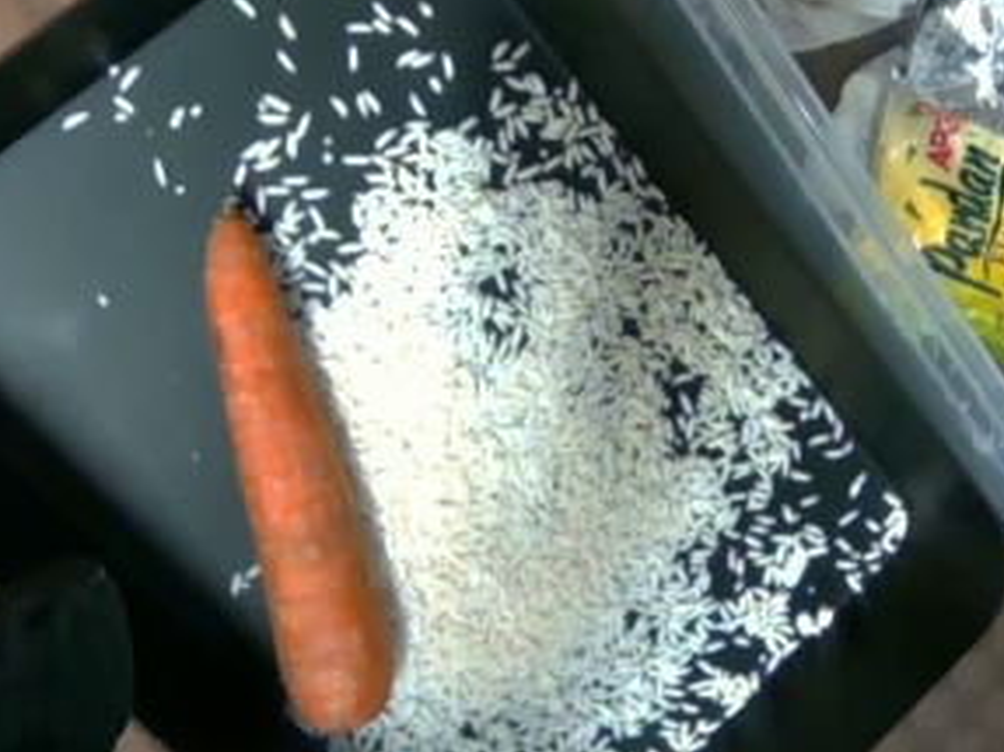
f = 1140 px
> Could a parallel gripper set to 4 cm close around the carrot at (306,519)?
Yep.
